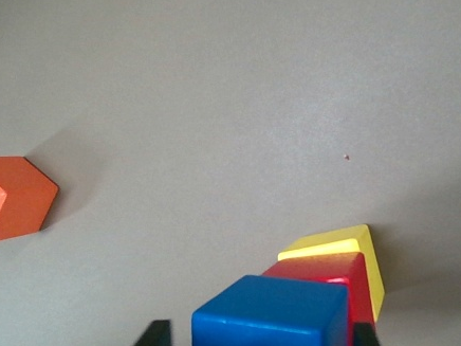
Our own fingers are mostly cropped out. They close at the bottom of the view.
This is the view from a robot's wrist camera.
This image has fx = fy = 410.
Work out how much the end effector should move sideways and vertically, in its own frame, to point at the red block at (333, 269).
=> 1.2 inches to the right / 0.8 inches up
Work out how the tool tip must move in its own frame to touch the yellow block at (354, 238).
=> 1.8 inches to the right / 1.0 inches up / 2.6 inches forward
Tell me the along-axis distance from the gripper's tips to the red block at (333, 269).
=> around 1.0 inches
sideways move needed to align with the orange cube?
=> 7.8 inches to the left
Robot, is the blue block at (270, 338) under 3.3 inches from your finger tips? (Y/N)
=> Y
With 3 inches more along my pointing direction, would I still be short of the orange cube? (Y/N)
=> Y
